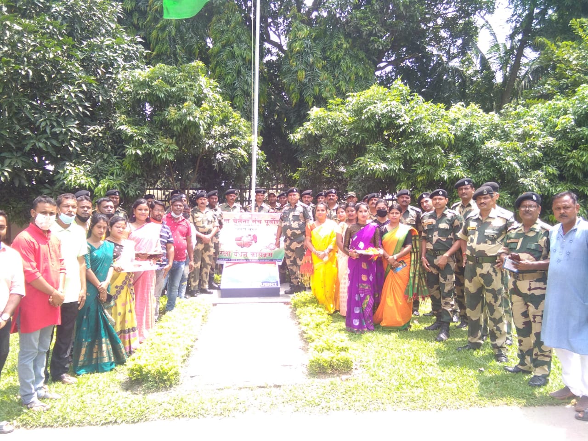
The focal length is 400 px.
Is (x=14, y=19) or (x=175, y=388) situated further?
(x=14, y=19)

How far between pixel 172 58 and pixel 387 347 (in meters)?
10.4

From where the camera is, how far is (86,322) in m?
4.12

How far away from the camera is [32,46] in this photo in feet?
24.5

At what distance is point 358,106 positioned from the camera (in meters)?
9.46

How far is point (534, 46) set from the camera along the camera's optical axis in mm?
15891

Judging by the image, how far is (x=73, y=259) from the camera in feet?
12.5

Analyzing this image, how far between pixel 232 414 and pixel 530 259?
10.2 ft

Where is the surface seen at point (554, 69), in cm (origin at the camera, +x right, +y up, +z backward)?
(929, 540, -1417)

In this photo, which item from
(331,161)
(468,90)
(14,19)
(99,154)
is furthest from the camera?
(468,90)

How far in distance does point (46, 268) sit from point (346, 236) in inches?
140

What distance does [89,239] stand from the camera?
4.19 meters

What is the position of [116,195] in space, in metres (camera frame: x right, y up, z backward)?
(-2.83, 0.41, -6.33)

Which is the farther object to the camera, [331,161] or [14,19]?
[331,161]

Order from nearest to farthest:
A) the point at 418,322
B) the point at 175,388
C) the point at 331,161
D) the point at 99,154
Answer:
the point at 175,388, the point at 418,322, the point at 99,154, the point at 331,161

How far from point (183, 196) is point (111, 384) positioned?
309cm

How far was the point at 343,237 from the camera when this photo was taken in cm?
562

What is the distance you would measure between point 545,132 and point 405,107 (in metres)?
3.34

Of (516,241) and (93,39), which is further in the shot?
(93,39)

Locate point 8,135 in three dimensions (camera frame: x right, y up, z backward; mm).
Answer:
(-5474, 1634, -7613)

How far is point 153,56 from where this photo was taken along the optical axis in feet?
38.5

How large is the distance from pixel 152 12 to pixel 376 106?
740 centimetres

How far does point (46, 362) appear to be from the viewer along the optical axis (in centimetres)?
387
